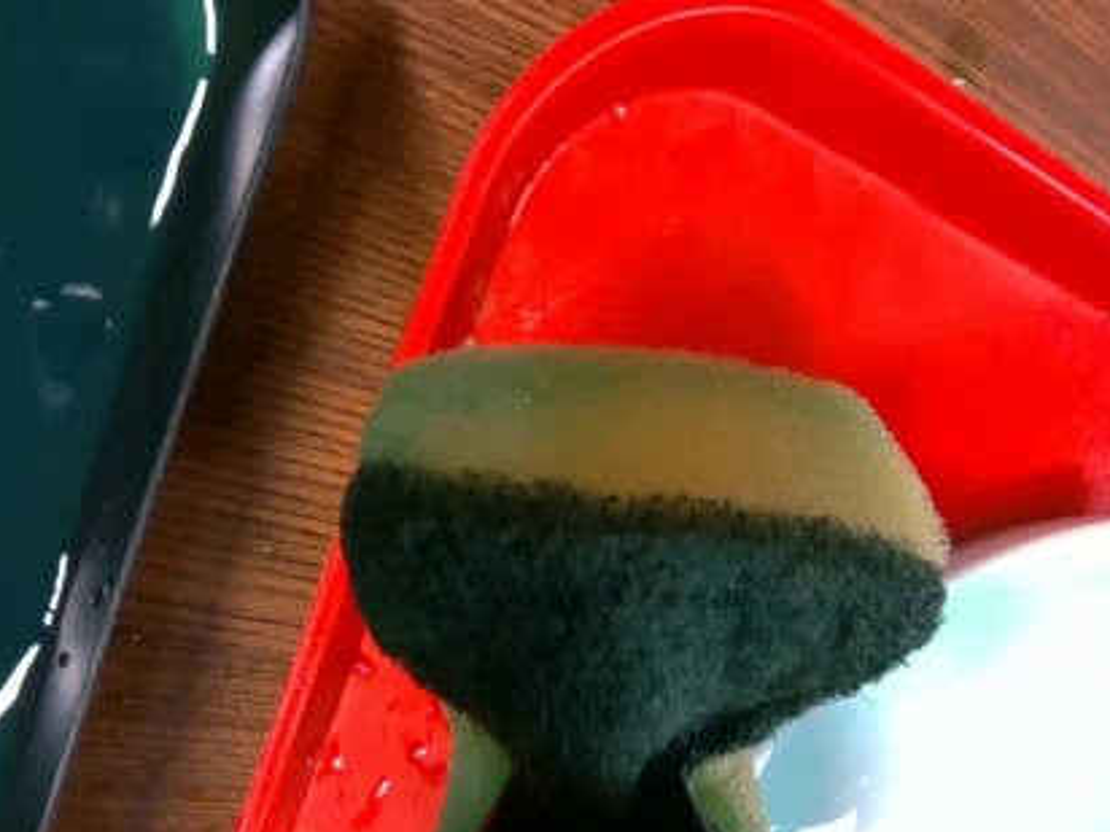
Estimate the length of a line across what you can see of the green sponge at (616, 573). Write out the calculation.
Actual size ≈ 5.3 cm
Endpoints: (363, 455), (858, 686)
Size in pixels = √((858 - 363)² + (686 - 455)²) = 546 px
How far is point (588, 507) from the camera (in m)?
0.075
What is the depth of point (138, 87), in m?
0.117
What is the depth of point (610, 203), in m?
0.148
